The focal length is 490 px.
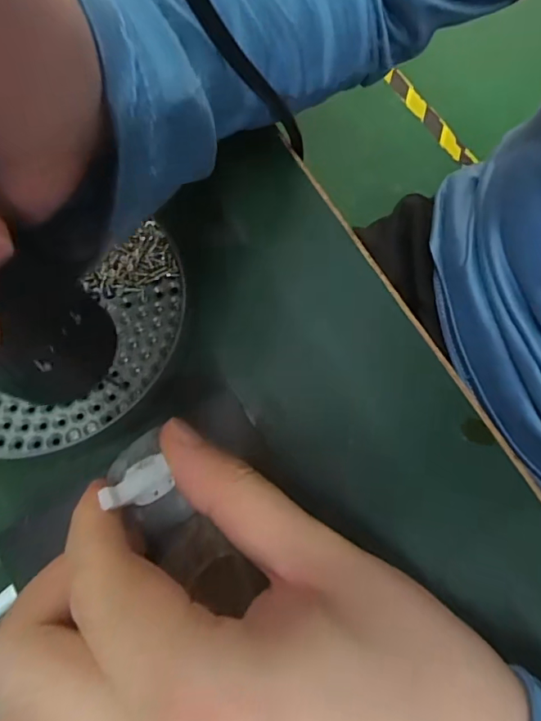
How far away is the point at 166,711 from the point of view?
0.098 m

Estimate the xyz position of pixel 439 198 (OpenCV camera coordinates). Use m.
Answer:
(0.136, -0.131, 0.381)

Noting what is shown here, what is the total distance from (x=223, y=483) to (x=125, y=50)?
0.365 feet

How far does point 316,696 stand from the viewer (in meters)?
0.104

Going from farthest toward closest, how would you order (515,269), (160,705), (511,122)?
(511,122)
(515,269)
(160,705)

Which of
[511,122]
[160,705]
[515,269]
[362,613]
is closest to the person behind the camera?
[160,705]

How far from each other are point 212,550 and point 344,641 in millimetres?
57

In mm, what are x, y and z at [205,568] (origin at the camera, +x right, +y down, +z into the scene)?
(-20, 62, 157)

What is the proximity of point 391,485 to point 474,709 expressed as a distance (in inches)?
3.60

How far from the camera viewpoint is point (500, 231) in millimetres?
314

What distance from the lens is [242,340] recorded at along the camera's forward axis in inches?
8.71

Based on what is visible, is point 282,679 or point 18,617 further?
point 18,617

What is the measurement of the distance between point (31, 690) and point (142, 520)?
5.5 cm

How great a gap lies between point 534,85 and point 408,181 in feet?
1.171

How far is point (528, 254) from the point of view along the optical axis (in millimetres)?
283

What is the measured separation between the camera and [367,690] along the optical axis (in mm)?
110

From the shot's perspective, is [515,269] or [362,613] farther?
[515,269]

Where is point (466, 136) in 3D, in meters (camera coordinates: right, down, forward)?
(0.499, -0.572, 1.193)

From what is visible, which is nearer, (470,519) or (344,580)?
(344,580)

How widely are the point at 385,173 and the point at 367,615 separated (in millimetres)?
1306

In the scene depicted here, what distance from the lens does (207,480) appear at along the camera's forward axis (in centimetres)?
14.4

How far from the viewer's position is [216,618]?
0.373ft

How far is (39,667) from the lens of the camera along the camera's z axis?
0.118m
